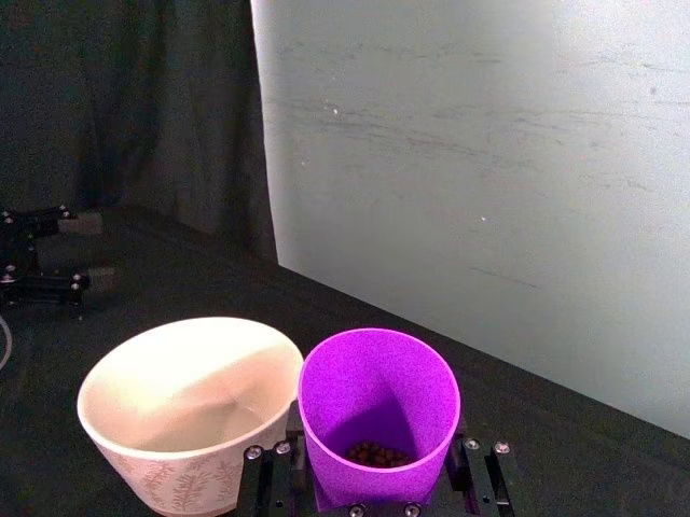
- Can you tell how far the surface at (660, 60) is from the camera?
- The distance between the lens and the surface at (660, 60) is 50 cm.
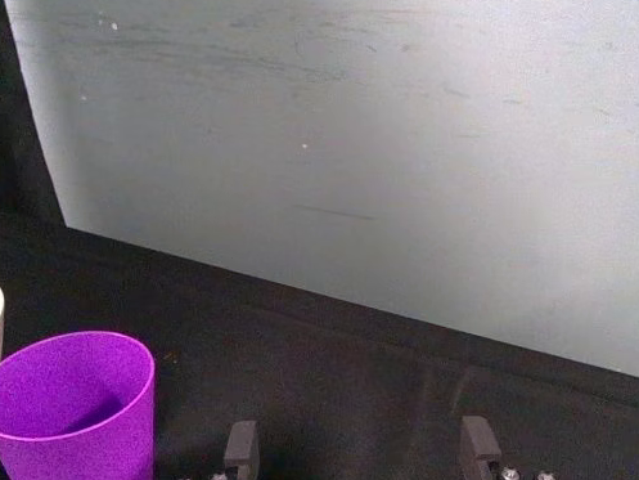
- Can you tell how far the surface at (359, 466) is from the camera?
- The distance between the lens and the surface at (359, 466) is 28 cm.
